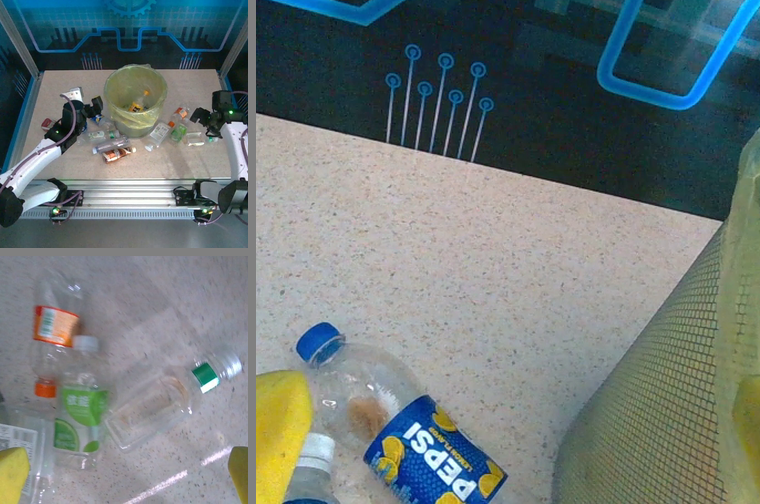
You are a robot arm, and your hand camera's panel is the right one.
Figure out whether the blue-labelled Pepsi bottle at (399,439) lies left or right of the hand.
Left
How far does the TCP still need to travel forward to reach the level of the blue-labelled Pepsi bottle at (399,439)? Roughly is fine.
Approx. 11 cm
